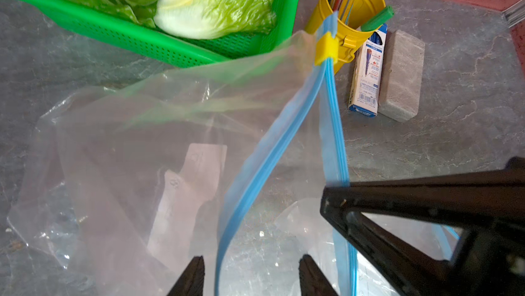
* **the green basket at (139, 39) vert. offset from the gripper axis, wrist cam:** 85 mm up
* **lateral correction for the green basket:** left
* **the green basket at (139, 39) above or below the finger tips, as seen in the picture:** above
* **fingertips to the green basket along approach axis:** 194 mm
